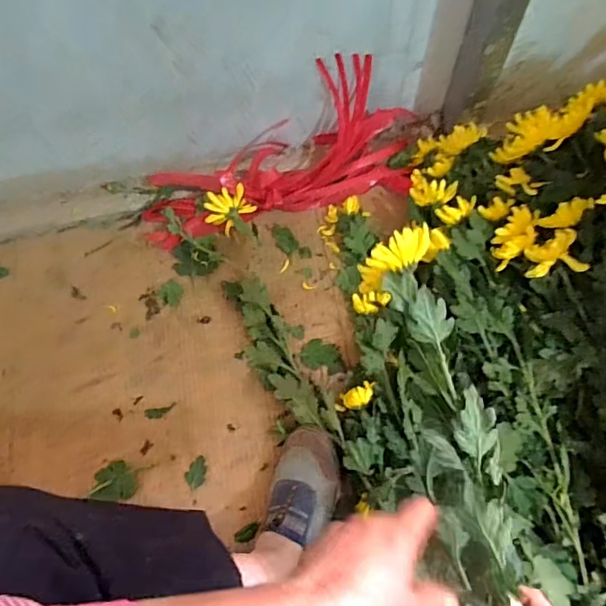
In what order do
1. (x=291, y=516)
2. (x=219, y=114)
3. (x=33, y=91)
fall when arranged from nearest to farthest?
1. (x=291, y=516)
2. (x=33, y=91)
3. (x=219, y=114)

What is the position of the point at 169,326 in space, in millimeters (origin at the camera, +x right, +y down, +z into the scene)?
(-199, 35, 726)

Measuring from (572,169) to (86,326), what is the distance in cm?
73.1

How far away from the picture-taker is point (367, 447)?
2.006 ft

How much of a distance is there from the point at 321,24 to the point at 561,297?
463 millimetres

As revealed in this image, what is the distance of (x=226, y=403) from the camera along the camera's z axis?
0.686 metres

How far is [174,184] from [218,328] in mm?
240

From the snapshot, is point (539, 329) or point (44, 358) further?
point (44, 358)

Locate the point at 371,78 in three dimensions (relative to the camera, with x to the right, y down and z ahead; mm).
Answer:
(98, -323, 699)

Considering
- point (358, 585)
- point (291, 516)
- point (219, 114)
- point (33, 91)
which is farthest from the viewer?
point (219, 114)

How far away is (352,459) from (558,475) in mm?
242

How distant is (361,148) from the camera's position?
773mm

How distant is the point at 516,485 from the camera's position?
0.581 m

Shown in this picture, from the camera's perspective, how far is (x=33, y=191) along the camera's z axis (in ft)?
2.590

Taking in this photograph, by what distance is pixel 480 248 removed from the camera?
2.216 feet

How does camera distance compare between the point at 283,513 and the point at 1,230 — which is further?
the point at 1,230

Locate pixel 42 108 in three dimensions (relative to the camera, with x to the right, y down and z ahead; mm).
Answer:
(-352, -263, 657)

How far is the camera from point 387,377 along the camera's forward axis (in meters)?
0.644

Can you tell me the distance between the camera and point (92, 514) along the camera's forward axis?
0.332 metres

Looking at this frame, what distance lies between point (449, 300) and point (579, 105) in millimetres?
313

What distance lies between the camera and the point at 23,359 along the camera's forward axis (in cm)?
72.2

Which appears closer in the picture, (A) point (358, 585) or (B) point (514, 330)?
(A) point (358, 585)

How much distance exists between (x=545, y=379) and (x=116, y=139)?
688mm
